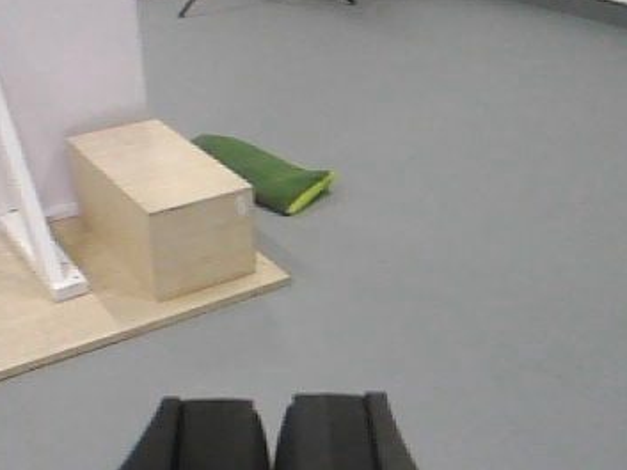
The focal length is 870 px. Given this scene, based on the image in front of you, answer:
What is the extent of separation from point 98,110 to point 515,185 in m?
1.074

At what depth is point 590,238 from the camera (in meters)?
2.039

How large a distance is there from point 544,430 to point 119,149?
3.582 ft

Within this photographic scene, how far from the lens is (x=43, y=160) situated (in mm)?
2072

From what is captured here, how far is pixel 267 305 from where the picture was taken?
70.36 inches

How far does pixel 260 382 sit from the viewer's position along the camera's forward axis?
1.556 metres

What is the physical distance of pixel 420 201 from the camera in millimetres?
2222

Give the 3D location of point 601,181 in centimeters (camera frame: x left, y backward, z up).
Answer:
(-73.9, -231.5, 13.7)

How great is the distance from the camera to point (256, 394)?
152.0 cm

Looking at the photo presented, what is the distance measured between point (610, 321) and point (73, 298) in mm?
1063

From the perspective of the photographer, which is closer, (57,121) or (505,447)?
(505,447)

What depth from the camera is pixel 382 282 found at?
186.6 cm

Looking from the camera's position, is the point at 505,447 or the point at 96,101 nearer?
the point at 505,447

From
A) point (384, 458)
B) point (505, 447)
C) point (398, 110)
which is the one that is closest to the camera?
point (384, 458)

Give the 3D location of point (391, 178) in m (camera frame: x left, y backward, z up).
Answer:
(-0.207, -2.350, 0.151)

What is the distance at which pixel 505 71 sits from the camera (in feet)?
10.381

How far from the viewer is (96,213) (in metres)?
1.991

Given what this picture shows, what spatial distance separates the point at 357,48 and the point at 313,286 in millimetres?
1821

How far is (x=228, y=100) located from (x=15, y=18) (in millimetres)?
1098

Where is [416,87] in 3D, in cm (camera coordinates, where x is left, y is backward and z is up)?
(-35.2, -303.5, 50.6)

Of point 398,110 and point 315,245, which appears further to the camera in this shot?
point 398,110

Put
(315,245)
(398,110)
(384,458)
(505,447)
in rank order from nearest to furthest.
(384,458)
(505,447)
(315,245)
(398,110)

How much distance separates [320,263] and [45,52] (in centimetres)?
78.9
